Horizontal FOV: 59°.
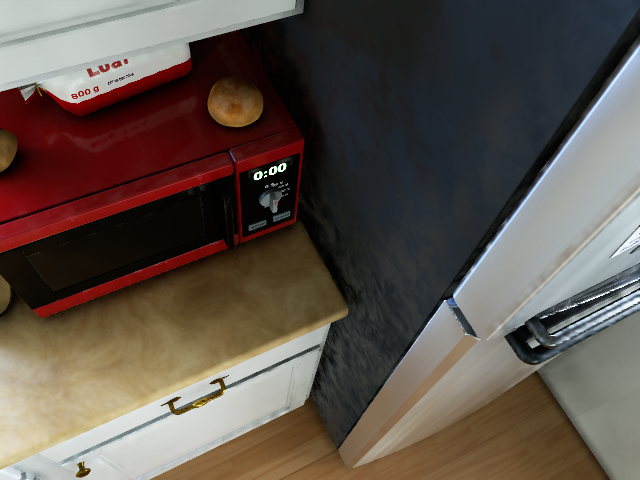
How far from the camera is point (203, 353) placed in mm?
1015

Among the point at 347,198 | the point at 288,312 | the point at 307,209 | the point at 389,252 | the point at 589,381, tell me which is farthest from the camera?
the point at 589,381

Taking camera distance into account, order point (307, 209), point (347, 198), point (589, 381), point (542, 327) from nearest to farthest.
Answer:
point (542, 327) < point (347, 198) < point (307, 209) < point (589, 381)

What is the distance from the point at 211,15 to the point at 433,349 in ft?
1.851

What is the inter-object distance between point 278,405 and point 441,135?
1.205m

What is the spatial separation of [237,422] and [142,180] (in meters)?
0.939

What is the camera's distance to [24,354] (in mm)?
985

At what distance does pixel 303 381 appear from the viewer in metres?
1.499

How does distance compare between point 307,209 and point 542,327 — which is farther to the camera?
point 307,209

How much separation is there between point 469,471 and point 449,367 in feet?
3.839

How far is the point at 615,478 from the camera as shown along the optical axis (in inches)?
72.46

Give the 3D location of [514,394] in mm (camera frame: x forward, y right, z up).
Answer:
(1977, 673, -535)

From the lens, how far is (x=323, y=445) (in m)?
1.835

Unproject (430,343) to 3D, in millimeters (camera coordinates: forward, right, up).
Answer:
(855, 165, -155)

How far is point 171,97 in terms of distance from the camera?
0.940 meters

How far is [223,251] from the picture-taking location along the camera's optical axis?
1.118 metres

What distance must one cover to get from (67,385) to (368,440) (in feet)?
2.421

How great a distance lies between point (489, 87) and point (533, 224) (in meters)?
0.135

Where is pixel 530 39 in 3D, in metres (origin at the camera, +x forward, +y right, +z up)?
(0.462, 0.170, 0.162)

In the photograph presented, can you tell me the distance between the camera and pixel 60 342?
1.001 m

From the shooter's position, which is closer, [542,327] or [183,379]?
[542,327]

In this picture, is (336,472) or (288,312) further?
(336,472)

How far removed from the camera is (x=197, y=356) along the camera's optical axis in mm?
1012
